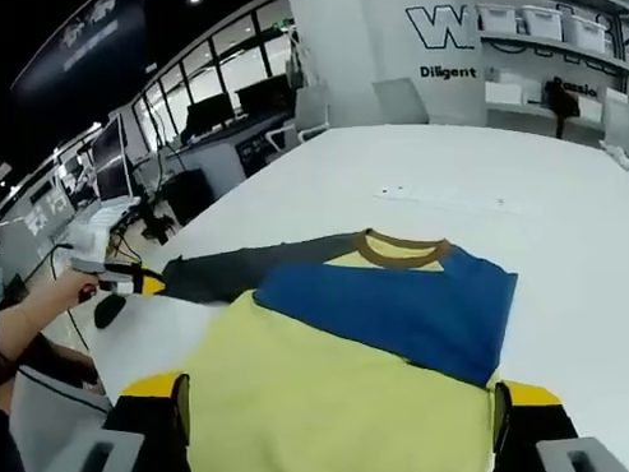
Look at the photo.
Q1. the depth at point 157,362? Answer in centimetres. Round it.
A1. 31 centimetres.

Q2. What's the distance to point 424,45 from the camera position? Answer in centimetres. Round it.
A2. 189 centimetres.

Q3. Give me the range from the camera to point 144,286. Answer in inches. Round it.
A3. 15 inches.

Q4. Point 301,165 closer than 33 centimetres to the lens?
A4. No.

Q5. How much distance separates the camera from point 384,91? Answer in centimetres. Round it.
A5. 174 centimetres.

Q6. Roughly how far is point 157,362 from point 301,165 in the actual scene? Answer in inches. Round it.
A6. 26 inches.

